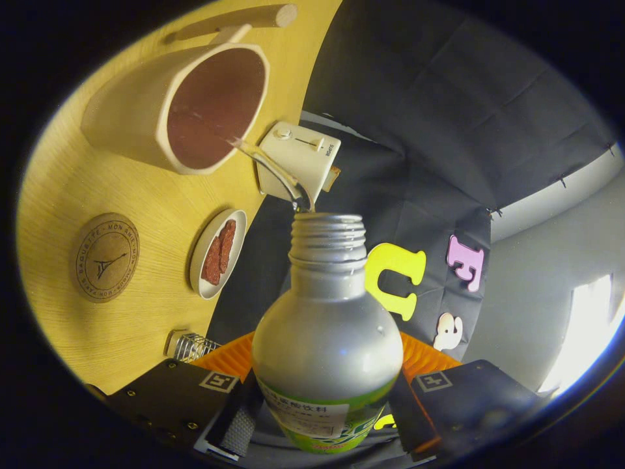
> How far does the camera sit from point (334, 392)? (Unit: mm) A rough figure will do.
56 millimetres
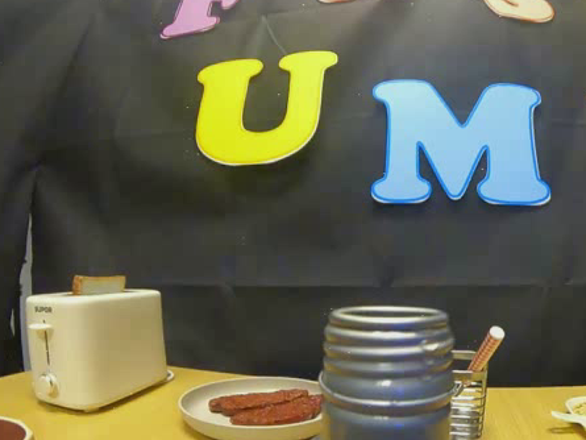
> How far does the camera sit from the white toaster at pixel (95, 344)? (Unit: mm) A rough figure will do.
493 millimetres
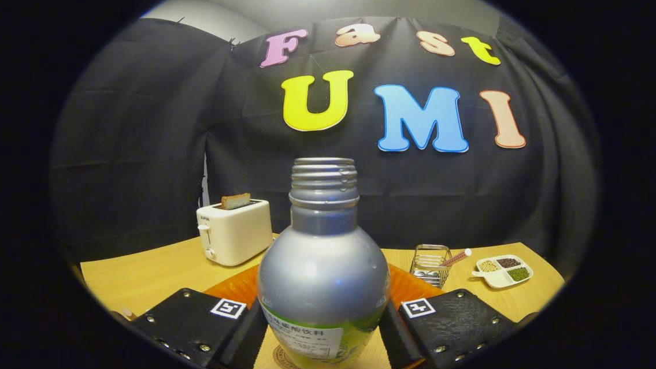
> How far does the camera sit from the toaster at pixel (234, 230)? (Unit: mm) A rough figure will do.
407 millimetres
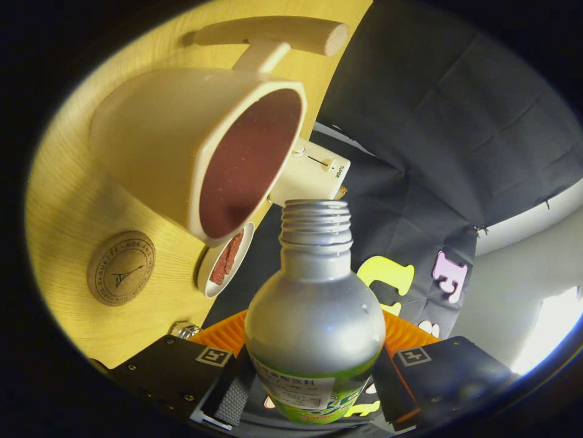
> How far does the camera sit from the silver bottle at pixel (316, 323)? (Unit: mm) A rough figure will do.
63 millimetres
